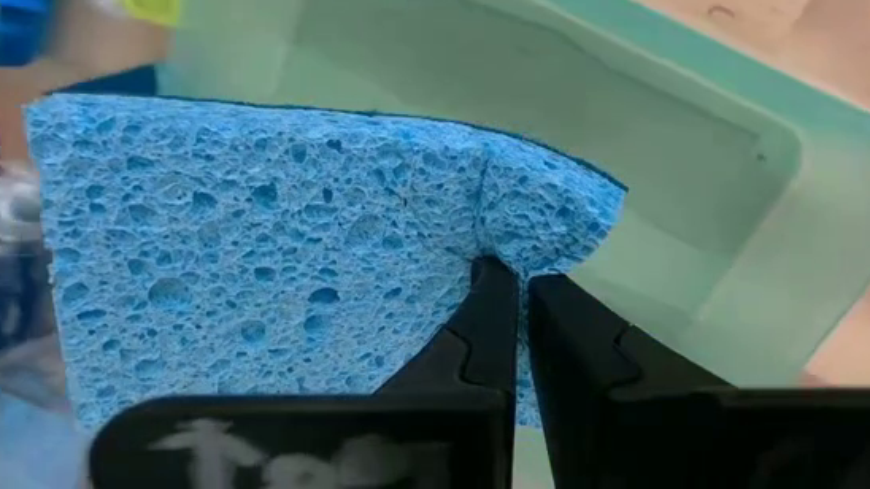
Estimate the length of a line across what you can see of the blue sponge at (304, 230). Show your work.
Real size ≈ 12.7 cm
Edge pixels: (53, 264), (623, 189)
Size in the image = sqrt((623 - 53)^2 + (264 - 189)^2) = 575 px
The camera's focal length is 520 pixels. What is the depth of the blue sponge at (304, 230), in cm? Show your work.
Distance from the camera = focal length * real size / size in the image = 520 * 12.7 / 575 = 11.5 cm
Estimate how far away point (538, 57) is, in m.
0.23
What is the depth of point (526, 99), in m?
0.23
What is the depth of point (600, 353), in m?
0.07
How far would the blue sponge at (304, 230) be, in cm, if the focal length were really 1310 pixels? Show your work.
Distance from the camera = focal length * real size / size in the image = 1310 * 12.7 / 575 = 28.9 cm
